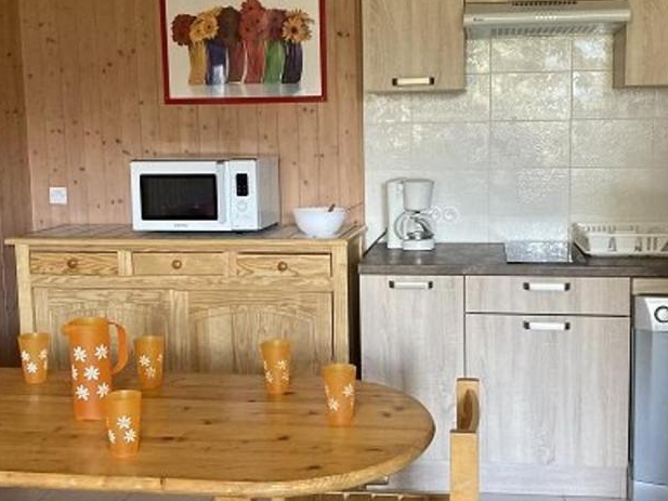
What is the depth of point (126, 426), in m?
1.667
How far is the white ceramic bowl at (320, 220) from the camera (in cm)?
332.0
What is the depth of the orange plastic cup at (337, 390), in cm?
181.5
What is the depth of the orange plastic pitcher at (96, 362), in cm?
186.0
